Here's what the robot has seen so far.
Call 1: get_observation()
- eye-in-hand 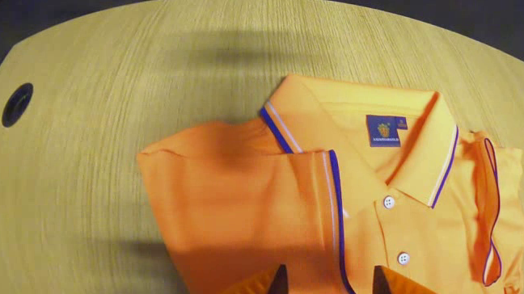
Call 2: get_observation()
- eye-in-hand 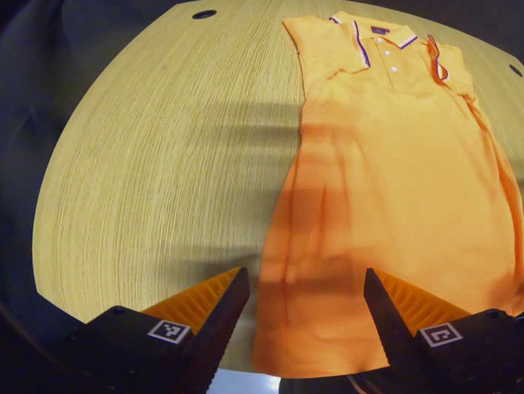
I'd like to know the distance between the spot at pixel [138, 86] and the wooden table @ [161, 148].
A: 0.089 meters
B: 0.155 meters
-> B
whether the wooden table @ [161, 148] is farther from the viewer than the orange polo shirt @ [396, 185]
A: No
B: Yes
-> B
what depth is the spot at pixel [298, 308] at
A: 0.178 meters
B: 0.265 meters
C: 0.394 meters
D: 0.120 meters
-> A
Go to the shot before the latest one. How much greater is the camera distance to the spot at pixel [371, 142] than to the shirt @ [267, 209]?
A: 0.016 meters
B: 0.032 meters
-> B
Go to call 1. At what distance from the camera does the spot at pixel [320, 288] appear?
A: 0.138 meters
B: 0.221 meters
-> A
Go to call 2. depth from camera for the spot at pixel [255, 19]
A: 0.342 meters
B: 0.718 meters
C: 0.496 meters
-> A
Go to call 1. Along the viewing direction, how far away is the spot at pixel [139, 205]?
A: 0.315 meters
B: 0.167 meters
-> B
